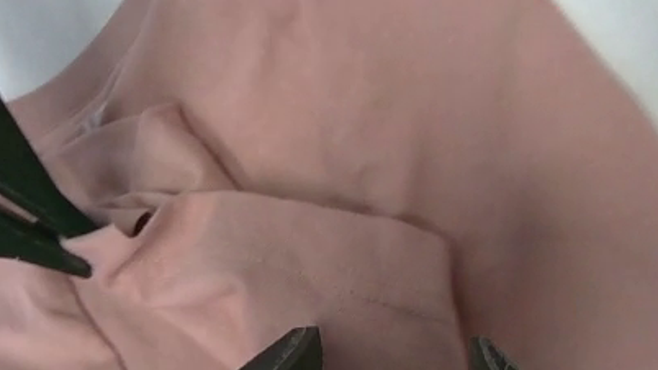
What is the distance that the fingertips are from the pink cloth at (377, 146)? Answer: 3 inches.
